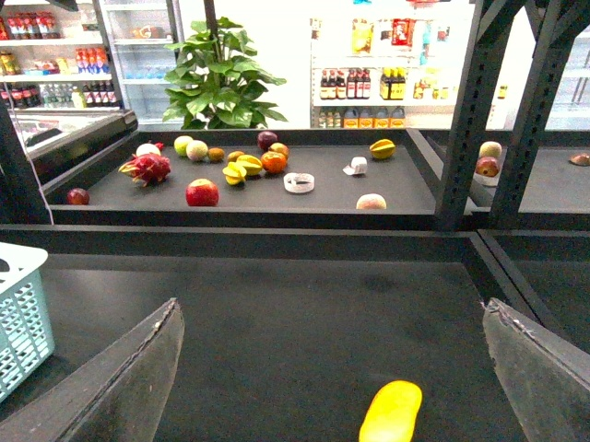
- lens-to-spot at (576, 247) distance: 80cm
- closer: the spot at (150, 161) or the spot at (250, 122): the spot at (150, 161)
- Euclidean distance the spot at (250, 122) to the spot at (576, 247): 178cm
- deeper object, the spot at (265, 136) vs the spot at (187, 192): the spot at (265, 136)
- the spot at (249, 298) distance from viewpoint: 73cm
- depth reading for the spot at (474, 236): 80cm
